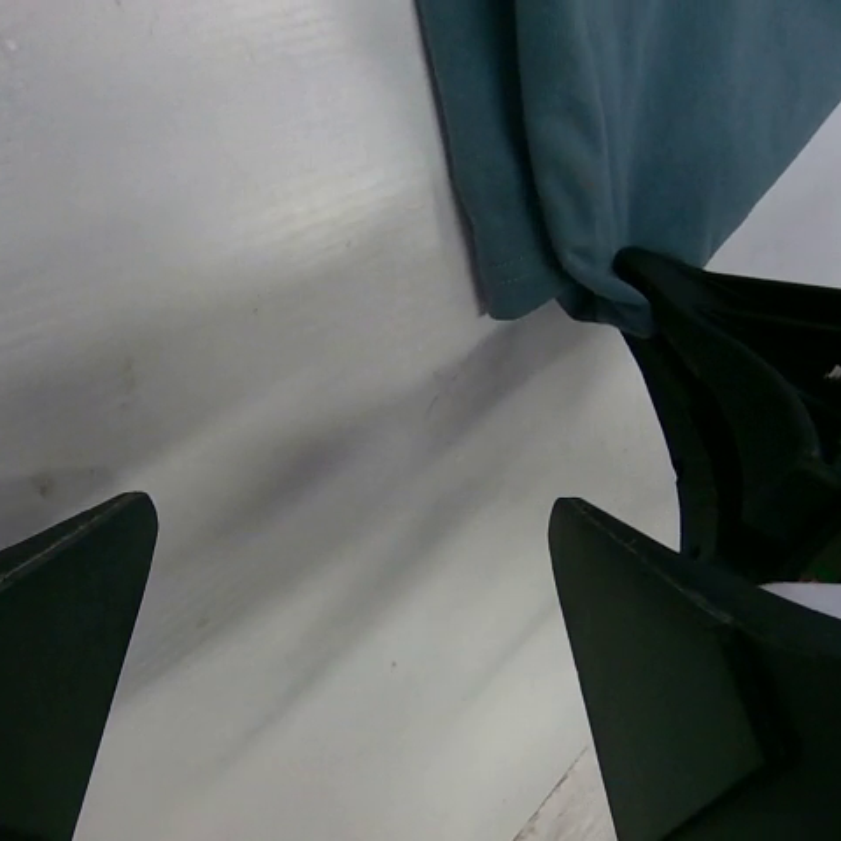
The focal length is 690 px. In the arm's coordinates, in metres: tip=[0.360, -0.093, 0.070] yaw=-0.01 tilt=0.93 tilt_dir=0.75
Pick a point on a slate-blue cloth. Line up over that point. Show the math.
Slate-blue cloth: pixel (612, 123)
Spot straight below the gripper: (235, 459)
Gap right in the picture ≈ 0.118 m
Gap up in the picture ≈ 0.090 m
Picture right, in the arm's axes = (cos(yaw), sin(yaw)) = (cos(-0.01), sin(-0.01)) = (1.000, -0.010)
Picture up, in the arm's axes = (-sin(yaw), cos(yaw)) = (0.010, 1.000)
Move = gap right × picture right + gap up × picture up = 0.118 × (1.000, -0.010) + 0.090 × (0.010, 1.000) = (0.119, 0.089) m
New position = tip + move = (0.360, -0.093) + (0.119, 0.089) = (0.479, -0.004) m
Distance to move = √(0.119² + 0.089²) = 0.149 m
Lined up to begin with (within 0.02 m)? 0.149 ≥ 0.02, so no
